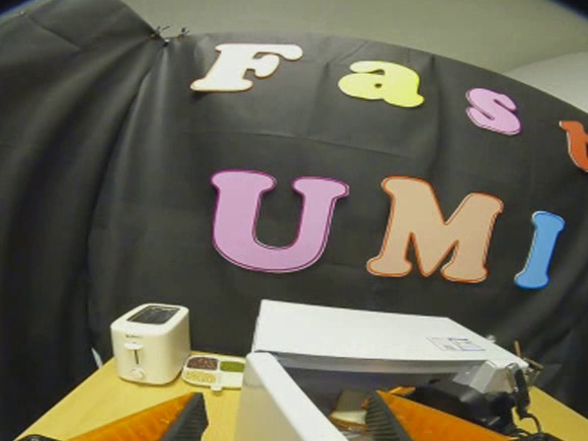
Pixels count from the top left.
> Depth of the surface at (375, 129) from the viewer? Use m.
Looks like 0.744 m.
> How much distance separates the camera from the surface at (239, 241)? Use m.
It's about 0.724 m away.
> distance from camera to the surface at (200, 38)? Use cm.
The camera is 71.8 cm from the surface at (200, 38).
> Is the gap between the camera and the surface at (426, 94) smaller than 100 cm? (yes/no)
yes
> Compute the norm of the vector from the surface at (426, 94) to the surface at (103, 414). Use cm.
Roughly 109.6 cm in a straight line.
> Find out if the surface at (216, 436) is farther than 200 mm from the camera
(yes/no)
yes
